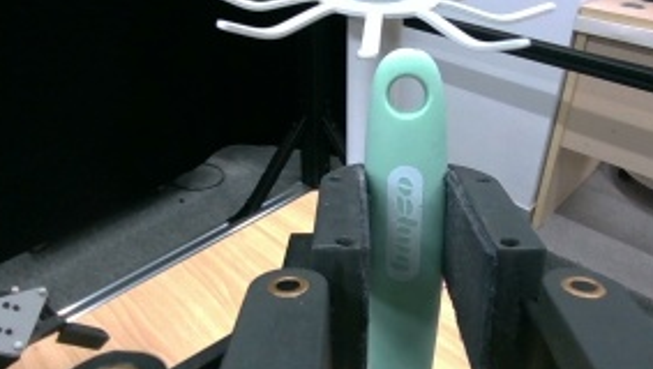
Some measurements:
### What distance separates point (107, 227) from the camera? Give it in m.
1.759 m

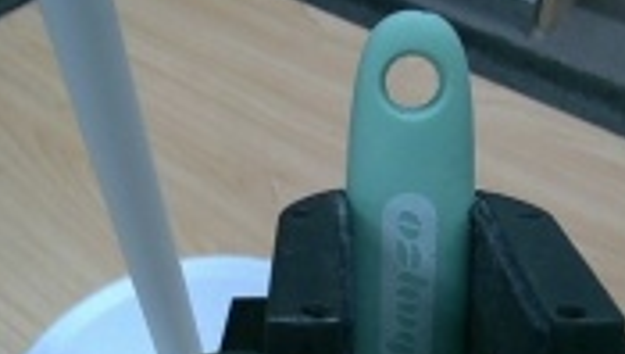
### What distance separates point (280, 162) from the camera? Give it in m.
0.513 m

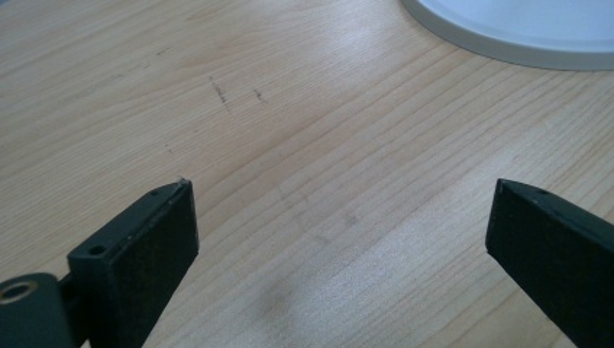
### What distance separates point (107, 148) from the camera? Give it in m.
0.190 m

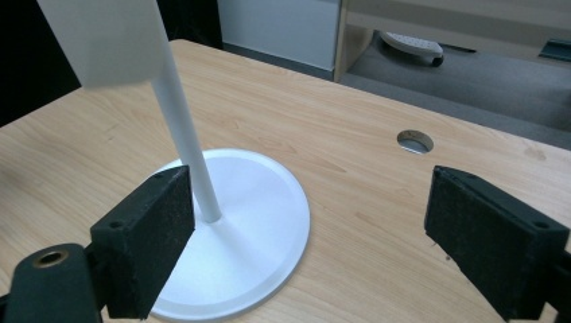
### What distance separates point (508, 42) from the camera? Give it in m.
1.108 m

